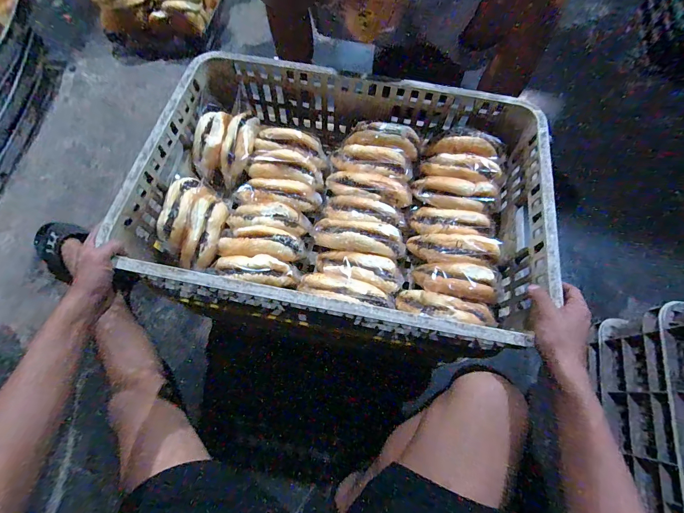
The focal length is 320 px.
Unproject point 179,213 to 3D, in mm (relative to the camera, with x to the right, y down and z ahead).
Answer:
(-264, -71, 517)

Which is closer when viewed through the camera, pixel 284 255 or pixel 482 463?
pixel 482 463

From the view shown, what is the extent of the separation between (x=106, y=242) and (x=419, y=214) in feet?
1.541

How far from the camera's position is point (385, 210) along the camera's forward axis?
540 mm

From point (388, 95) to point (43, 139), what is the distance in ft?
3.793

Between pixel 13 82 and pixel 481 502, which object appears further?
pixel 13 82

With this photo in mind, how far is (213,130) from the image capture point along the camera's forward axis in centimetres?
56.8

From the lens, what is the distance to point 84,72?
112.4 centimetres

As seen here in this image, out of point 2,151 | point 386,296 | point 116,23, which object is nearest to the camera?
point 386,296

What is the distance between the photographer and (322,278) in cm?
46.7

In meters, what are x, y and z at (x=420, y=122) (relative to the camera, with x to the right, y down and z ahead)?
(0.155, -0.267, 0.630)

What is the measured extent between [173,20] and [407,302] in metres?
1.285

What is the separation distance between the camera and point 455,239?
1.674 ft

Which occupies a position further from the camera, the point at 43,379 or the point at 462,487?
the point at 462,487

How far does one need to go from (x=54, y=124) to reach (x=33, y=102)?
0.077 meters

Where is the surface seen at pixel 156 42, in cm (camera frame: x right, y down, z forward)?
(-67.6, -77.7, 115.5)

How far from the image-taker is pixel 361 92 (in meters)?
0.591

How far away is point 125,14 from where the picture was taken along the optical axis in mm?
1083

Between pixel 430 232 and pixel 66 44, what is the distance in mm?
1501

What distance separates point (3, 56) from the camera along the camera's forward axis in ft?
3.033

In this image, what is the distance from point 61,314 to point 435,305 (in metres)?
0.479

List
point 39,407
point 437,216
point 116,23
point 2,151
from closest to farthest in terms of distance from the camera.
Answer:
1. point 39,407
2. point 437,216
3. point 2,151
4. point 116,23

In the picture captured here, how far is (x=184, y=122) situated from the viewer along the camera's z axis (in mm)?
553
